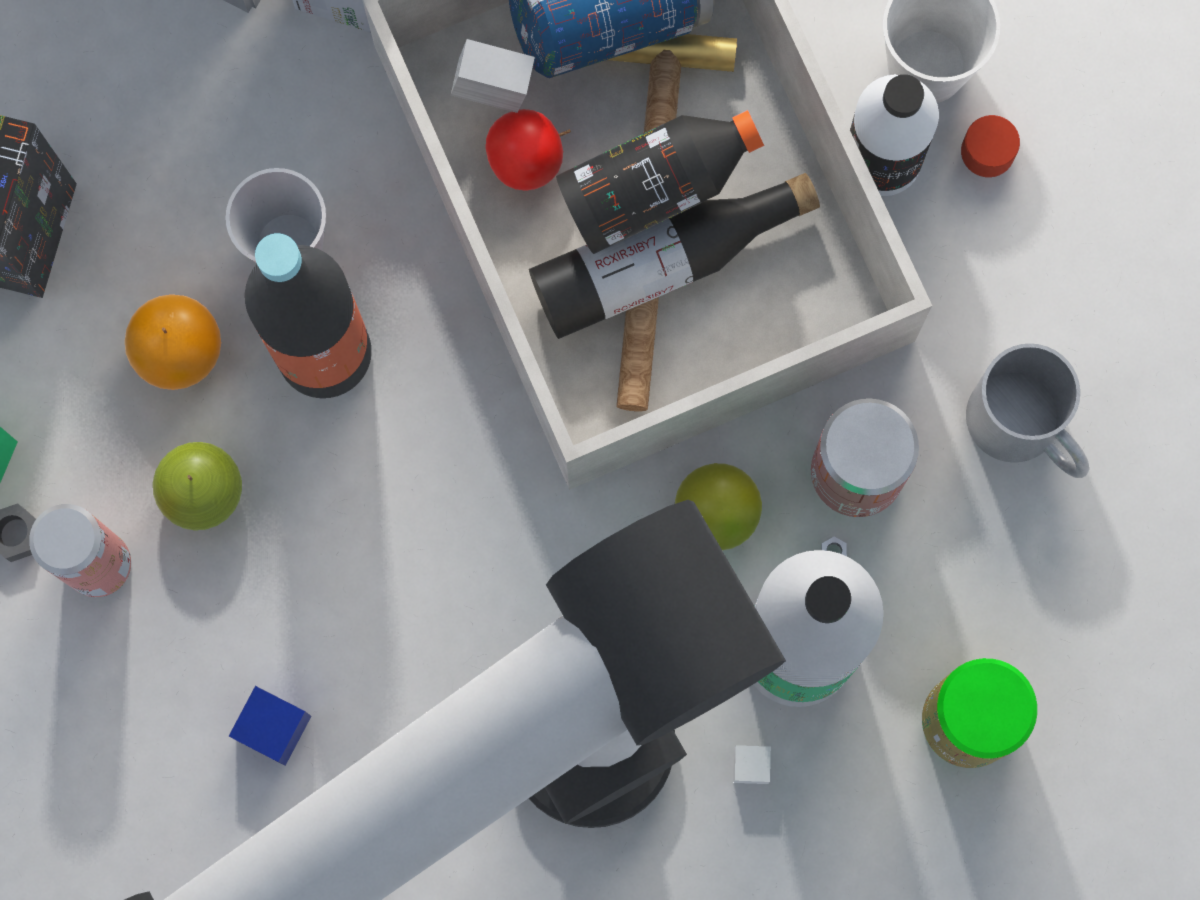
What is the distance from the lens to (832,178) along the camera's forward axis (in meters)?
2.127

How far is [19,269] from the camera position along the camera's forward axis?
2056mm

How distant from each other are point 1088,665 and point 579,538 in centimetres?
40.9

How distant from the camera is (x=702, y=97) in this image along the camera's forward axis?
2.166 m

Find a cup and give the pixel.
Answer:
[275, 210]

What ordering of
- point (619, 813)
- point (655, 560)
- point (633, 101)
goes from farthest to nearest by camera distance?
point (633, 101) → point (619, 813) → point (655, 560)

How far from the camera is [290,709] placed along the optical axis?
2.035m

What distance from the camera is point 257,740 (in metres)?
2.031

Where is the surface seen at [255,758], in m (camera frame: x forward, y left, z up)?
(2.072, 0.267, -0.239)

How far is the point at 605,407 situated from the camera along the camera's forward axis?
83.41 inches

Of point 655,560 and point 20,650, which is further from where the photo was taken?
point 20,650

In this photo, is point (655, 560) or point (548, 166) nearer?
point (655, 560)

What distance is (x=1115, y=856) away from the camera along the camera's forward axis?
80.85 inches

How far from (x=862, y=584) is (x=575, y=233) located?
0.453m

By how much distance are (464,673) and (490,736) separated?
0.555 meters

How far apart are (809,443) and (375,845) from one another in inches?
26.60

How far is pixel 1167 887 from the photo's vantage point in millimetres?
2049

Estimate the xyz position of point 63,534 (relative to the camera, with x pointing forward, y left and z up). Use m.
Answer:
(1.970, 0.395, -0.062)
